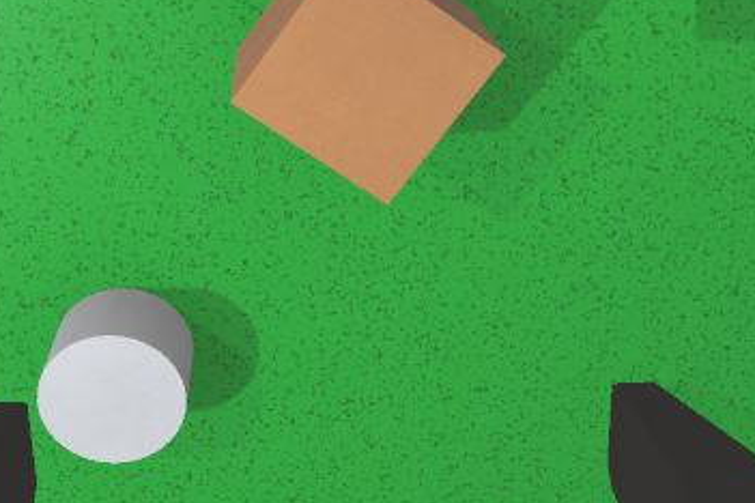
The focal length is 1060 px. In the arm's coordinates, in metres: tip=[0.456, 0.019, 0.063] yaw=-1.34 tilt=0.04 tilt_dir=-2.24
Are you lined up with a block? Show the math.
Block: at (362, 61)
Going straight down, the gripper lands at: (299, 122)
Offset right in the picture ≈ 0.012 m
Offset up in the picture ≈ 0.012 m
Picture right, in the arm's axes = (cos(yaw), sin(yaw)) = (cos(-1.34), sin(-1.34)) = (0.229, -0.973)
Picture up, in the arm's axes = (-sin(yaw), cos(yaw)) = (0.973, 0.229)
Move = offset right × picture right + offset up × picture up = 0.012 × (0.229, -0.973) + 0.012 × (0.973, 0.229) = (0.014, -0.009) m
Target = tip + move = (0.456, 0.019) + (0.014, -0.009) = (0.470, 0.010) m
Distance to move = √(0.014² + (-0.009)²) = 0.017 m
Lined up (within 0.02 m)? 0.017 < 0.02, so yes
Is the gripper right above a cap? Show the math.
Cap: at (117, 377)
Going straight down, the gripper lands at: (299, 122)
Offset right in the picture ≈ -0.040 m
Offset up in the picture ≈ -0.061 m
Picture right, in the arm's axes = (cos(yaw), sin(yaw)) = (cos(-1.34), sin(-1.34)) = (0.229, -0.973)
Picture up, in the arm's axes = (-sin(yaw), cos(yaw)) = (0.973, 0.229)
Move = offset right × picture right + offset up × picture up = -0.040 × (0.229, -0.973) + (-0.061) × (0.973, 0.229) = (-0.069, 0.025) m
Target = tip + move = (0.456, 0.019) + (-0.069, 0.025) = (0.387, 0.044) m
Distance to move = √((-0.069)² + 0.025²) = 0.073 m
Lined up (within 0.02 m)? 0.073 ≥ 0.02, so no
